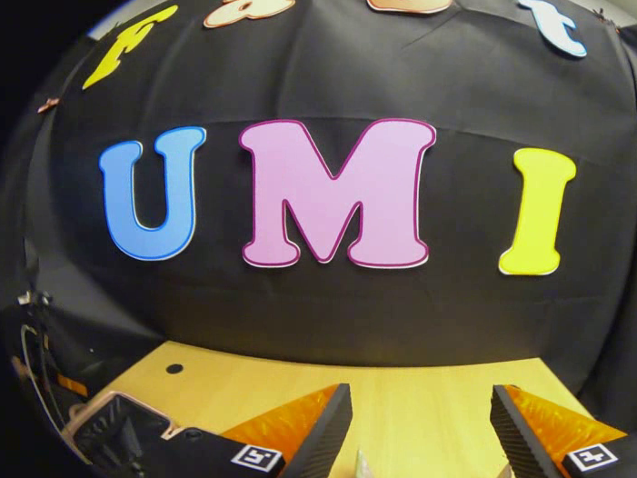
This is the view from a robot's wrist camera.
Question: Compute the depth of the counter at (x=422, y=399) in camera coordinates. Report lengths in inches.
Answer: 18.9 in

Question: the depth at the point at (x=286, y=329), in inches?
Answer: 24.4 in

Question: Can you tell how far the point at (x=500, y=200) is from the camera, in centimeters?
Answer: 46.1 cm

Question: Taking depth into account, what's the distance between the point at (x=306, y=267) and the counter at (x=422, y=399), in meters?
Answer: 0.383 m

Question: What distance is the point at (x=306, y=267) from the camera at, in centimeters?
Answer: 55.3 cm

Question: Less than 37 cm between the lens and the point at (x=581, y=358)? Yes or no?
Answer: no

